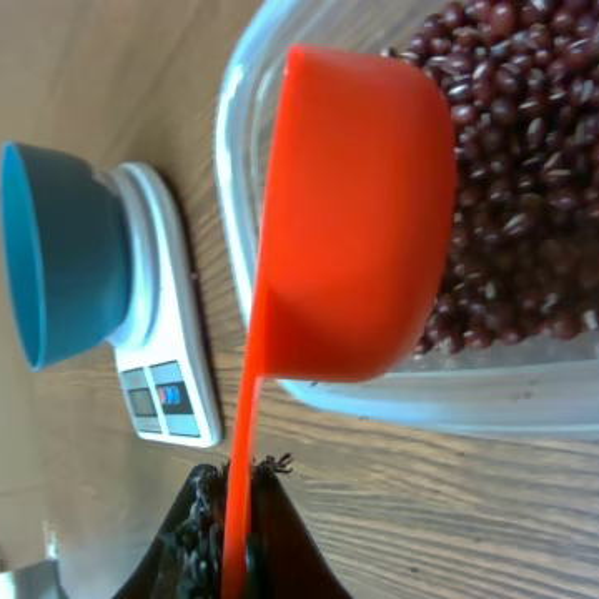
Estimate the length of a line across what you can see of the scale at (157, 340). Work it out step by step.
True size ≈ 20.9 cm
Edges: (122, 165), (177, 443)
Size in pixels = sqrt((177 - 122)^2 + (443 - 165)^2) = 283 px
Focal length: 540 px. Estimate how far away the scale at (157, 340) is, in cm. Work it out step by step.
Depth = focal length * true size / size in pixels = 540 * 20.9 / 283 = 39.9 cm
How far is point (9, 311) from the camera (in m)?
1.094
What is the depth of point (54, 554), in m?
1.074
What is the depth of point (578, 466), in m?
0.162
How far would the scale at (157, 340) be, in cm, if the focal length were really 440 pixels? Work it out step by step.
Depth = focal length * true size / size in pixels = 440 * 20.9 / 283 = 32.5 cm
